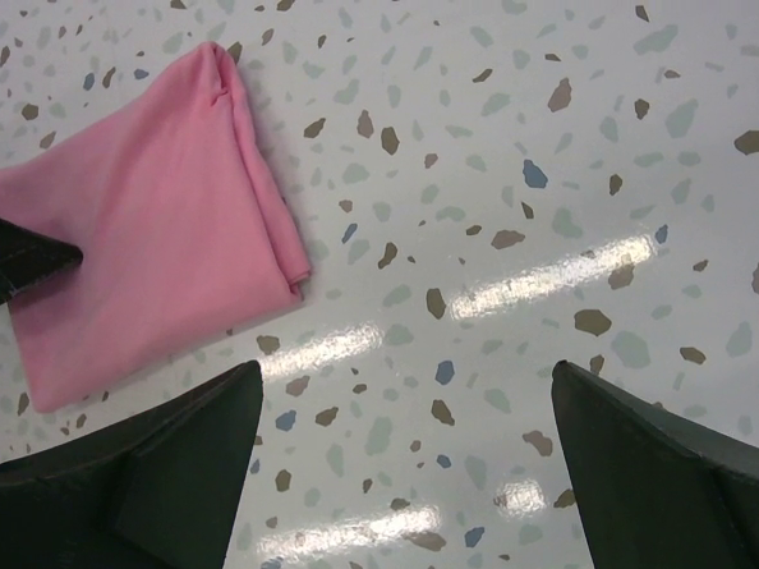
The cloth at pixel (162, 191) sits 0.333 meters from the gripper's fingertips.
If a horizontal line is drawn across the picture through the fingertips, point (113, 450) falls below it.
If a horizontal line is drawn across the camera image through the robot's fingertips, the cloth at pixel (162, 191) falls above it.
